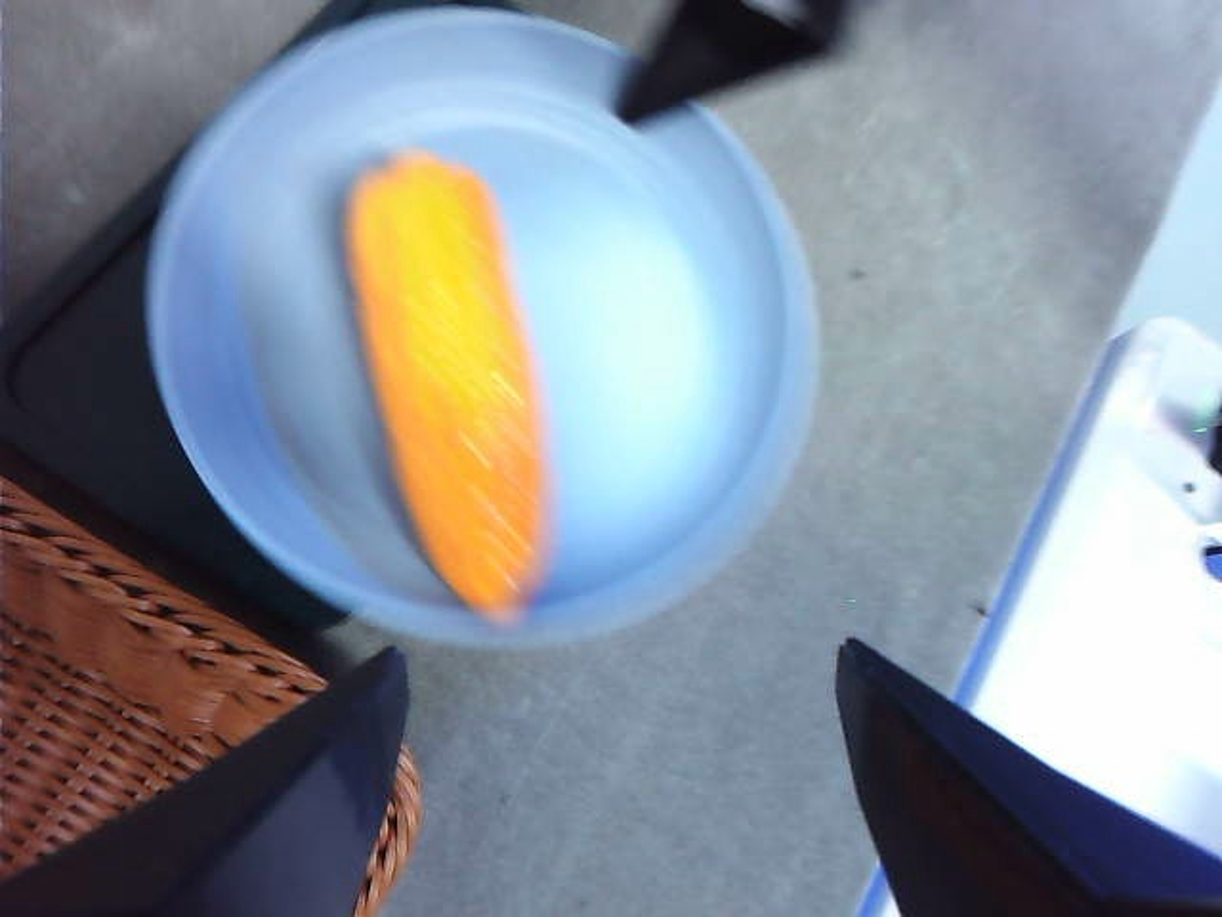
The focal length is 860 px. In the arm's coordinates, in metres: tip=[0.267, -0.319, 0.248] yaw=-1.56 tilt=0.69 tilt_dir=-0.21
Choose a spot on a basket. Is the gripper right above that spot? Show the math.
Basket: at (96, 707)
Spot straight below the gripper: (527, 711)
Error right in the image ≈ -0.146 m
Error up in the image ≈ 0.002 m
Image right, in the arm's axes = (cos(yaw), sin(yaw)) = (cos(-1.56), sin(-1.56)) = (0.011, -1.000)
Image up, in the arm's axes = (-sin(yaw), cos(yaw)) = (1.000, 0.011)
Move = error right × image right + error up × image up = -0.146 × (0.011, -1.000) + 0.002 × (1.000, 0.011) = (0.000, 0.146) m
Goal = tip + move = (0.267, -0.319) + (0.000, 0.146) = (0.267, -0.173) m
Distance to move = √(0.000² + 0.146²) = 0.146 m
Lined up (within 0.02 m)? 0.146 ≥ 0.02, so no
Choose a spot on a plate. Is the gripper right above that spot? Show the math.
Plate: at (726, 342)
Spot straight below the gripper: (527, 711)
Error right in the image ≈ 0.064 m
Error up in the image ≈ 0.128 m
Image right, in the arm's axes = (cos(yaw), sin(yaw)) = (cos(-1.56), sin(-1.56)) = (0.011, -1.000)
Image up, in the arm's axes = (-sin(yaw), cos(yaw)) = (1.000, 0.011)
Move = error right × image right + error up × image up = 0.064 × (0.011, -1.000) + 0.128 × (1.000, 0.011) = (0.129, -0.063) m
Goal = tip + move = (0.267, -0.319) + (0.129, -0.063) = (0.396, -0.382) m
Distance to move = √(0.129² + (-0.063)²) = 0.144 m
Lined up (within 0.02 m)? 0.144 ≥ 0.02, so no
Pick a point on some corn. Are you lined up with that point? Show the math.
Corn: at (447, 402)
Spot straight below the gripper: (527, 711)
Error right in the image ≈ -0.033 m
Error up in the image ≈ 0.080 m
Image right, in the arm's axes = (cos(yaw), sin(yaw)) = (cos(-1.56), sin(-1.56)) = (0.011, -1.000)
Image up, in the arm's axes = (-sin(yaw), cos(yaw)) = (1.000, 0.011)
Move = error right × image right + error up × image up = -0.033 × (0.011, -1.000) + 0.080 × (1.000, 0.011) = (0.080, 0.034) m
Goal = tip + move = (0.267, -0.319) + (0.080, 0.034) = (0.347, -0.285) m
Distance to move = √(0.080² + 0.034²) = 0.087 m
Lined up (within 0.02 m)? 0.087 ≥ 0.02, so no
